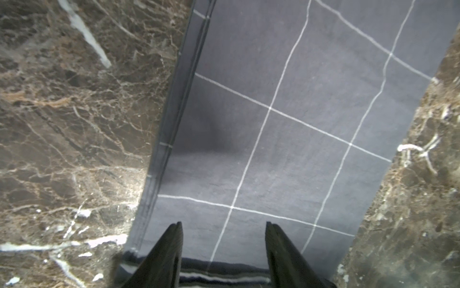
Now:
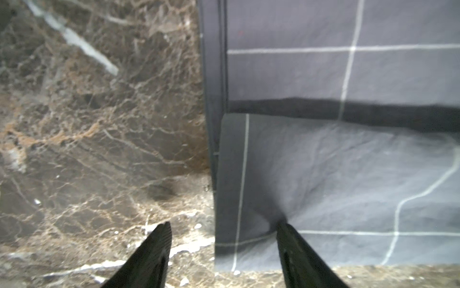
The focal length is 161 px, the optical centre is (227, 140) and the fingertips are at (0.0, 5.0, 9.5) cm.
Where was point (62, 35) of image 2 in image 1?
[68, 17]
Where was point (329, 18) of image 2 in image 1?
[261, 84]
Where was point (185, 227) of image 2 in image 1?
[121, 218]
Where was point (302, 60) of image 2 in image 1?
[240, 101]
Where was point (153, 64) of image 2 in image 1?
[144, 74]
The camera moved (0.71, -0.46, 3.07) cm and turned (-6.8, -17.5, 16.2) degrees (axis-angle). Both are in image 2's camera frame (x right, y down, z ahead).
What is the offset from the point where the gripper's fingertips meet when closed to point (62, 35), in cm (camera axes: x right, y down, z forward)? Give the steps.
In image 1: (68, 17)
Lens distortion: small
Without the rotation = (68, 17) rotated by (6.8, 17.5, -16.2) degrees = (113, 55)
Disparity in x = 113 - 62 = 51 px
Pixels from centre = 113 - 227 = -114 px
Depth = (focal length * move right - pixels from centre * move ahead) / disparity = (161 * 0.71 - (-114) * 3.07) / 51 = (114.31 - (-349.98)) / 51 = 464.29 / 51 = 9.1 cm
Right of the camera: about -9.3 cm
Down from the camera: about -5.6 cm
Offset = (right, down, depth) - fingertips = (-9.3, -5.6, 9.1) - (0.0, 5.0, 9.5) = (-9.3, -10.6, -0.4) cm
Between the fingers? no
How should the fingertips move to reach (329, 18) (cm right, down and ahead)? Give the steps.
In image 1: (261, 84)
Lens distortion: small, but non-square pixels can throw off triangulation
Depth by eye: about 7.6 cm
Right of the camera: about 4.9 cm
Down from the camera: about -5.4 cm
Offset = (right, down, depth) - fingertips = (4.9, -5.4, 7.6) - (0.0, 5.0, 9.5) = (4.9, -10.4, -1.9) cm
Between the fingers? no
